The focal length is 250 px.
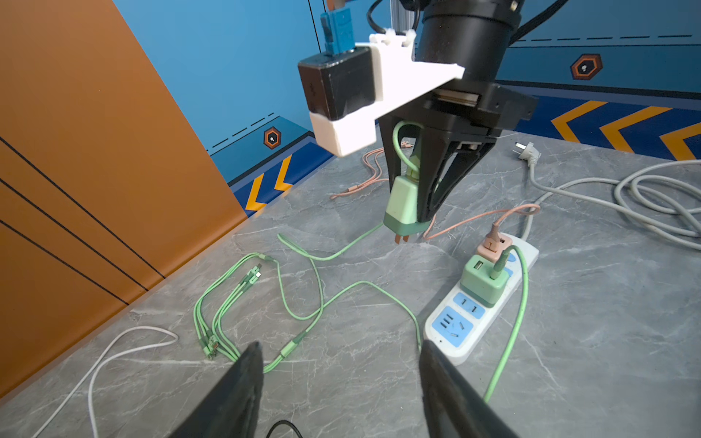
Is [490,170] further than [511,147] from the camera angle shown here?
No

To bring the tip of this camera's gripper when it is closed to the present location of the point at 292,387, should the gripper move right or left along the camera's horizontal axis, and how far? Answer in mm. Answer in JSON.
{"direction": "left", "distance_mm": 63}

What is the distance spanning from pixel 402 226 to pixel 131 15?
0.476 m

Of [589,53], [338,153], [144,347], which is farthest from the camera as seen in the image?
[589,53]

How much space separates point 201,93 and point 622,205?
70.4 centimetres

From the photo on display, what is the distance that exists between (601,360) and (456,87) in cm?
31.6

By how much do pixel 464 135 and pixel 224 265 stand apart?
1.506ft

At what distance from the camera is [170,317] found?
1.368 feet

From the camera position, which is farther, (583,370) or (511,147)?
(511,147)

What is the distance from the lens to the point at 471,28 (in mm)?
148

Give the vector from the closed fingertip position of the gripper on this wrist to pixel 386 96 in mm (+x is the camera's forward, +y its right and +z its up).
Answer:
(37, 23, 110)

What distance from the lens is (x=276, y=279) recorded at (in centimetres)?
42.4

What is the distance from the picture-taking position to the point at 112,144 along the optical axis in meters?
0.387

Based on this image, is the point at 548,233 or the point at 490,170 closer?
the point at 548,233

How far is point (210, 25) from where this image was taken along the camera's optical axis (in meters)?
0.416

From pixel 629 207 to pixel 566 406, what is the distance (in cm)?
30.9

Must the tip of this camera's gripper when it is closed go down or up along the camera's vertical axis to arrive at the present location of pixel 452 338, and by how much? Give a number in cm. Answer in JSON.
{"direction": "down", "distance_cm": 8.0}

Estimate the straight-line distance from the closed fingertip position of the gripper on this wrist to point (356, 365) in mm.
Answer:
245

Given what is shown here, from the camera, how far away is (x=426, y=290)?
35.1 cm

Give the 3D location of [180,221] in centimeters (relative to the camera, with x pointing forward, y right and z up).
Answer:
(49.5, -32.7, -1.3)

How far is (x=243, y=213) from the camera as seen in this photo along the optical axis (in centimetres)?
58.2

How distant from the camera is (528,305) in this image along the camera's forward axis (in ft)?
1.015

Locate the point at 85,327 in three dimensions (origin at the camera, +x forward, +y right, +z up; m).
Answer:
(0.451, -0.475, -0.196)

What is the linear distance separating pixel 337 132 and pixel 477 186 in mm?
431

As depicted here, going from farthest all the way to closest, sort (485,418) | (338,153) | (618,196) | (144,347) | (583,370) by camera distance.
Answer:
(618,196) → (144,347) → (583,370) → (338,153) → (485,418)

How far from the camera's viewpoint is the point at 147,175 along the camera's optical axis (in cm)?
43.2

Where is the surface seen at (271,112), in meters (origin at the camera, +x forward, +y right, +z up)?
(0.537, -0.158, 0.209)
